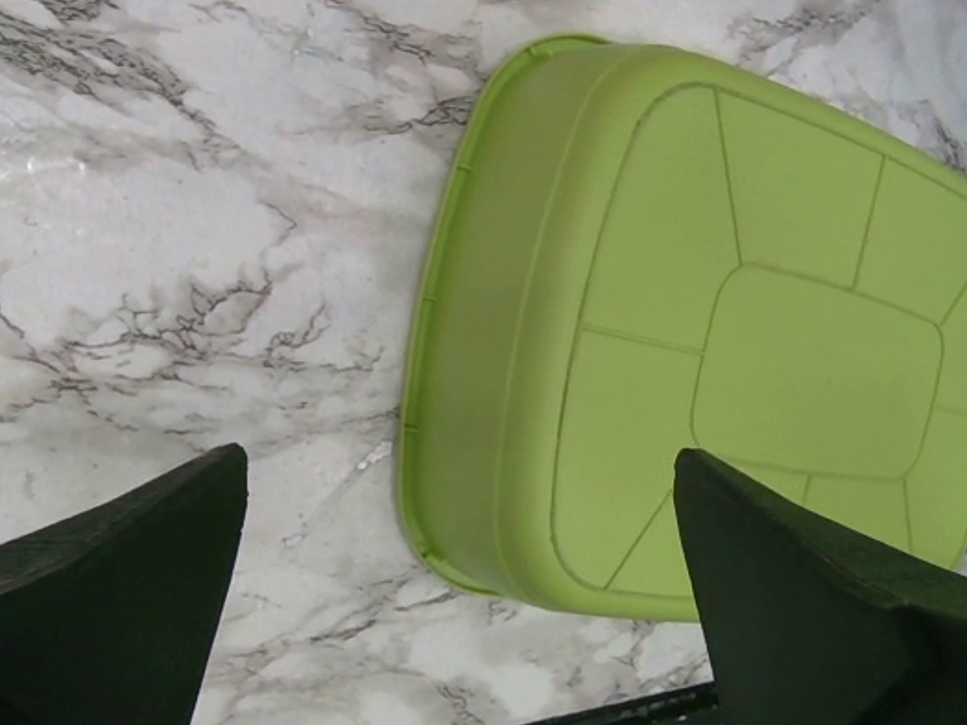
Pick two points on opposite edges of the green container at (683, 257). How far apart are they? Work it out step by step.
True size ~ 23.0 cm
Edges: (653, 616), (773, 83)
Size in pixels = sqrt((773 - 653)**2 + (616 - 83)**2) = 546 px
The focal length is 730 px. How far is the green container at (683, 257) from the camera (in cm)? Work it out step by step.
Depth = focal length * true size / size in pixels = 730 * 23.0 / 546 = 30.8 cm
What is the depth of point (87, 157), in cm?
26.1
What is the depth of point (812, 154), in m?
0.311
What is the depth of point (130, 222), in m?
0.270
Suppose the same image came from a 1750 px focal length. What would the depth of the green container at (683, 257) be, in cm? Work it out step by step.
Depth = focal length * true size / size in pixels = 1750 * 23.0 / 546 = 73.7 cm
